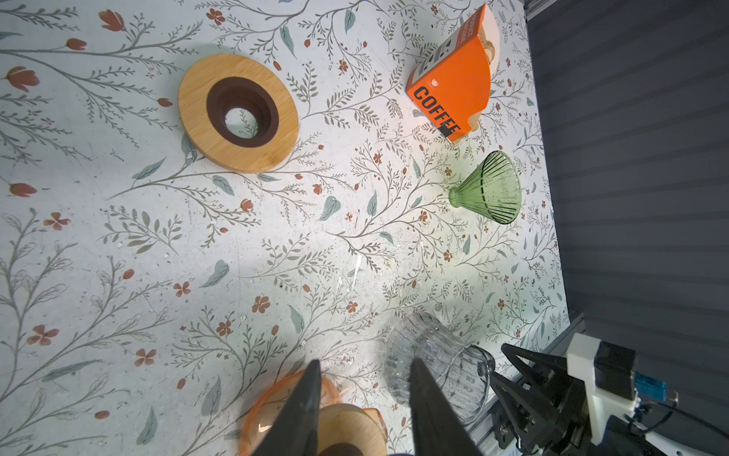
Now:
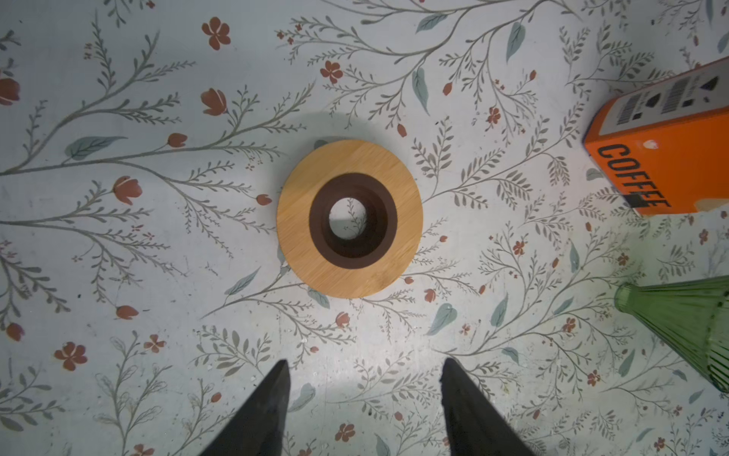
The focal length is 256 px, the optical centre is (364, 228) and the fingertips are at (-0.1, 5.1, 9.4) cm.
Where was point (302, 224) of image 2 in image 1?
[201, 109]
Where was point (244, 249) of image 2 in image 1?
[149, 141]
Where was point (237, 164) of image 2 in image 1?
[137, 72]
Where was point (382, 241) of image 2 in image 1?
[268, 130]
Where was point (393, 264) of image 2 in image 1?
[280, 147]
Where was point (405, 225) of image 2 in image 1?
[285, 120]
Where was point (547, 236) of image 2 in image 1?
[395, 151]
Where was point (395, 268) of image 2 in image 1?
[281, 150]
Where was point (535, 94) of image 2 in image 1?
[369, 56]
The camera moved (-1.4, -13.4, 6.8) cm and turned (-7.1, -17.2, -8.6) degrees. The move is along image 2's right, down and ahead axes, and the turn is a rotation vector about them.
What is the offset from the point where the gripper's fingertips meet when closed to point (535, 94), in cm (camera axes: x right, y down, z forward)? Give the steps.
Same point in image 1: (369, 56)
Lens distortion: small, but non-square pixels can throw off triangulation
Depth by eye ≈ 22.6 cm
Right of the camera ≈ 15.1 cm
Down from the camera ≈ -11.0 cm
From the fingertips = (right, down, depth) − fingertips = (15.1, -11.0, 22.6) − (-0.1, 5.1, 9.4) = (15.2, -16.1, 13.2) cm
Between the fingers? no
